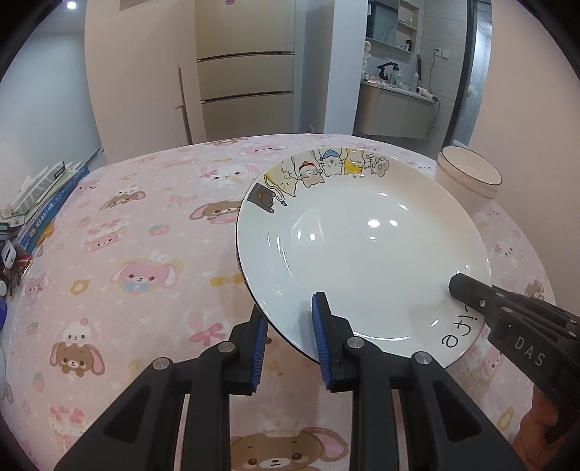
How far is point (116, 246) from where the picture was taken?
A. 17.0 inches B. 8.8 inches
B
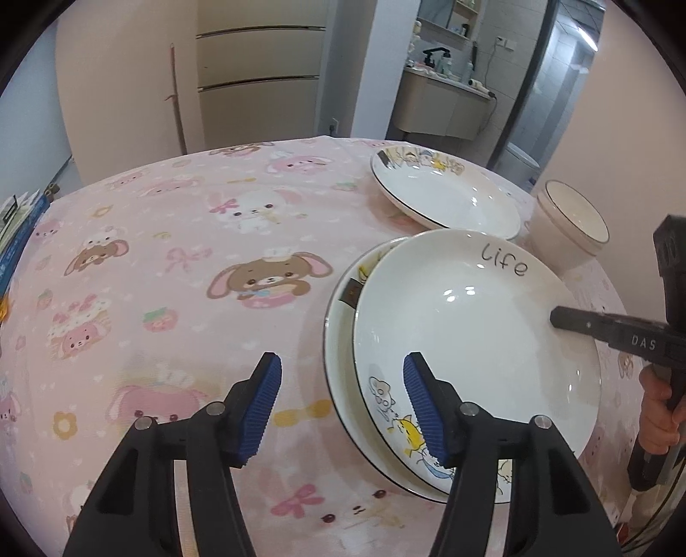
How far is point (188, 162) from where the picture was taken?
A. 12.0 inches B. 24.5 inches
A
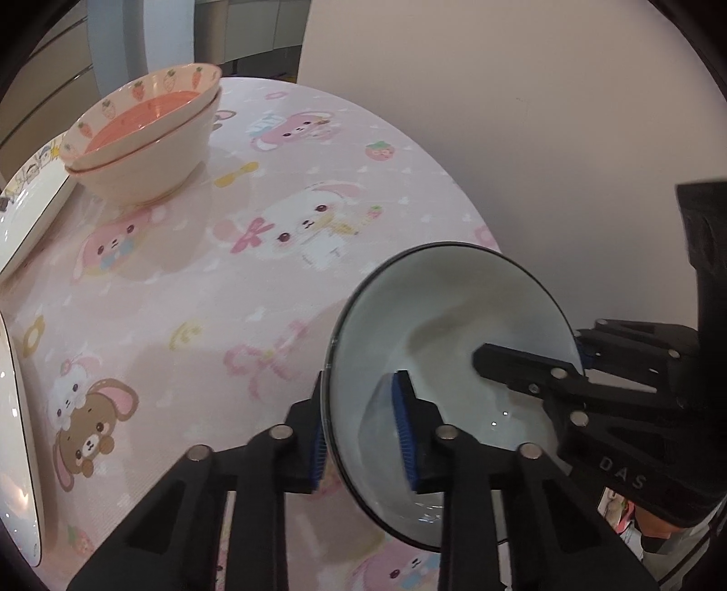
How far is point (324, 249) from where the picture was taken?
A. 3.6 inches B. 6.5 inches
B
